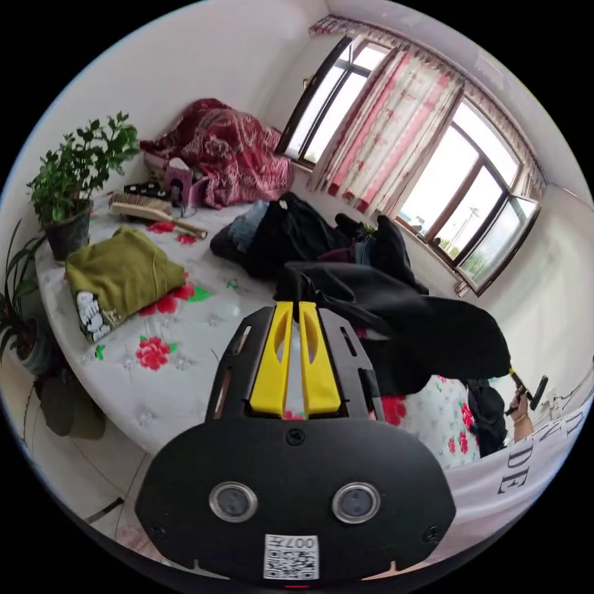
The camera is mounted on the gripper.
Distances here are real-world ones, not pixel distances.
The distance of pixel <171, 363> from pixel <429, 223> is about 117.1 inches.
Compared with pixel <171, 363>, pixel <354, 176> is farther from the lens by 49.3 inches.
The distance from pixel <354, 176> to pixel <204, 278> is 75.9 inches.
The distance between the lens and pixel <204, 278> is 22.6 inches.
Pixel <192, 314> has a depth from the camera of 18.2 inches.
